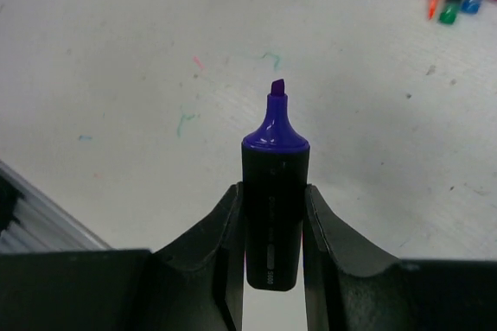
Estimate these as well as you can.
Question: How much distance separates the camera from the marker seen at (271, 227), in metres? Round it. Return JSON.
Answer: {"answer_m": 0.14}

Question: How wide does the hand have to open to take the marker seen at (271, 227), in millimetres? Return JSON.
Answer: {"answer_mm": 26}

